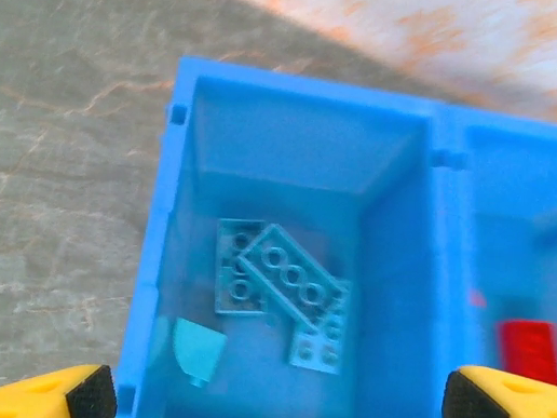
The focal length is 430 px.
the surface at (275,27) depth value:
395 mm.
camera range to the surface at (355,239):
326 mm.
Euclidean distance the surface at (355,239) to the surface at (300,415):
132 mm.
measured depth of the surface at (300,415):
277 mm.
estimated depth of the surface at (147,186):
318 mm.
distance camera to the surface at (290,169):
311 mm.
